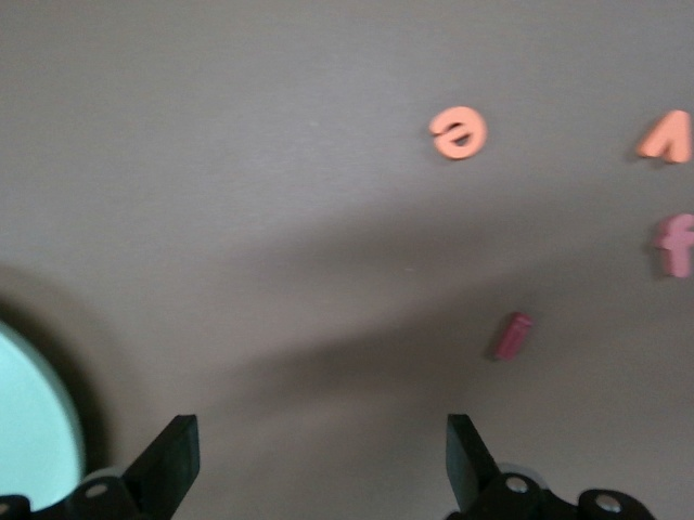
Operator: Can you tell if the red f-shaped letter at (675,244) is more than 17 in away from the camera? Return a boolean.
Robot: False
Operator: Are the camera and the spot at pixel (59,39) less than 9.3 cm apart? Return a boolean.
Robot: False
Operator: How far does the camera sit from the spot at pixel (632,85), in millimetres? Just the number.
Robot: 211
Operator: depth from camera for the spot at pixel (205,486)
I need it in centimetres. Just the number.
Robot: 25.8
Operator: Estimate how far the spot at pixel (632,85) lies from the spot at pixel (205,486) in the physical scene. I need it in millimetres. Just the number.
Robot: 330
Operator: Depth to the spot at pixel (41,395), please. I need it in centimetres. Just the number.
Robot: 24.1
